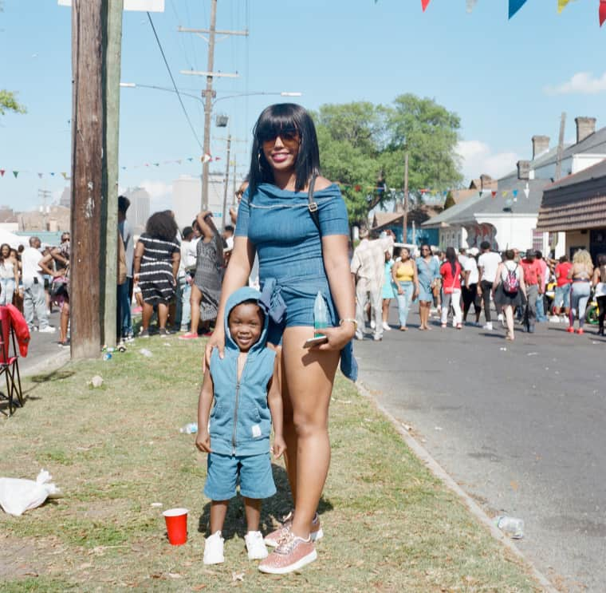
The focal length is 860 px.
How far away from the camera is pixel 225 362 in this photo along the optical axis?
398 centimetres

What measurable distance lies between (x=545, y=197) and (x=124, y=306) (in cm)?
2543

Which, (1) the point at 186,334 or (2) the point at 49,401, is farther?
(1) the point at 186,334

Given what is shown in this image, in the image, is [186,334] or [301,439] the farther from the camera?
[186,334]

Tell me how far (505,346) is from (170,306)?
6.04m

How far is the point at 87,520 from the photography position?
445cm

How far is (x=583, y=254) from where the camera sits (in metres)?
18.6

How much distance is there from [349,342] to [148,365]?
248 inches

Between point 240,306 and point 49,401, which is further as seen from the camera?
point 49,401

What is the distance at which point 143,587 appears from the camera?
358cm

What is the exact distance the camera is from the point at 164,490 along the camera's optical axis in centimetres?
498

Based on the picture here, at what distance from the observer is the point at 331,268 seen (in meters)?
3.95

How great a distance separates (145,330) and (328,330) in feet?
32.8

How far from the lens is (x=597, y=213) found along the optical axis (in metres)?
29.2

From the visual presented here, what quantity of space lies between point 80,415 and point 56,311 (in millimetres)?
18269

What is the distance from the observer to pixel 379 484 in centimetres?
521

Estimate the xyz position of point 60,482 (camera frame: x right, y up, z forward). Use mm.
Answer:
(-1443, -1108, 5133)

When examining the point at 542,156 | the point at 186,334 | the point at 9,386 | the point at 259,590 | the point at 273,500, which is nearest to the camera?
the point at 259,590

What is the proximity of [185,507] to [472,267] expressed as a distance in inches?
657

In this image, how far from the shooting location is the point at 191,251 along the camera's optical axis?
14547 millimetres

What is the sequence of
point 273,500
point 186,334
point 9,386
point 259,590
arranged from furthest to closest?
1. point 186,334
2. point 9,386
3. point 273,500
4. point 259,590

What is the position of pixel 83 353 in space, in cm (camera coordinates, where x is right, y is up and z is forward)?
(-267, -70, 1045)

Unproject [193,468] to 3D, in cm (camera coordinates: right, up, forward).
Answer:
(-70, -110, 548)
